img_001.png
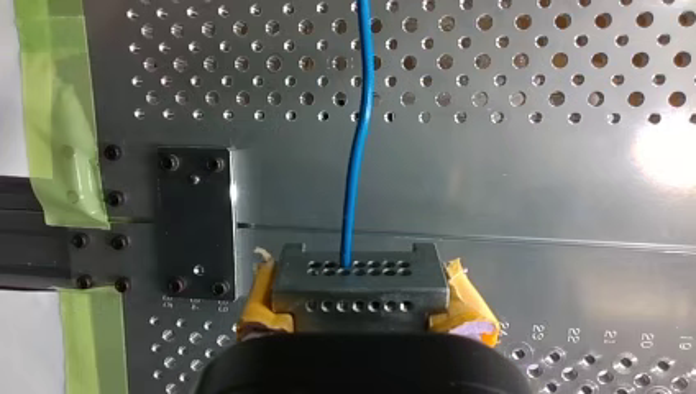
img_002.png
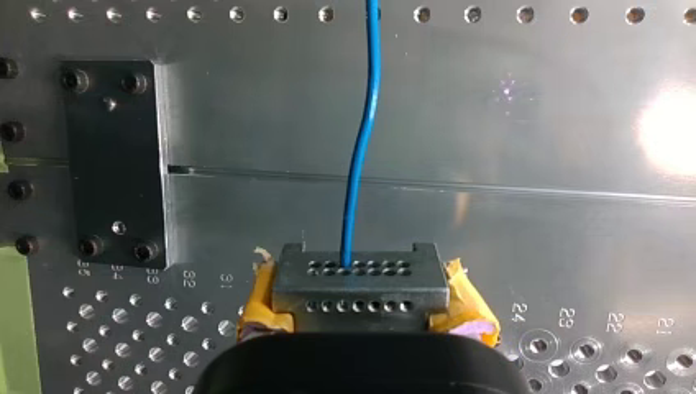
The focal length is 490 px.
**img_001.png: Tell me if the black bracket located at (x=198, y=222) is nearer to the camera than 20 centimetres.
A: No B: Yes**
A

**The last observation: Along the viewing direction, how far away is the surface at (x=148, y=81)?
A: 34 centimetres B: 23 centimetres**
B

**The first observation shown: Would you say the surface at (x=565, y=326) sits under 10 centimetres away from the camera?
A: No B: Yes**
A

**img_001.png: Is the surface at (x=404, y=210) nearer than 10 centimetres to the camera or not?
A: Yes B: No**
B

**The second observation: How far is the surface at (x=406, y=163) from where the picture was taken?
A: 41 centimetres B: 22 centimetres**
B

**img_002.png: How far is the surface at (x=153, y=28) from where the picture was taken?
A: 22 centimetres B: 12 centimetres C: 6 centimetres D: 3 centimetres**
A

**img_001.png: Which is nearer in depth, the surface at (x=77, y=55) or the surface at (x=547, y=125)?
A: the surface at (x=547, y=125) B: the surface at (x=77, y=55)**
A

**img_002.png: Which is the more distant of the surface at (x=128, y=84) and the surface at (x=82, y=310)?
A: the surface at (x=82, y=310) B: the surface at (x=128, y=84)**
A

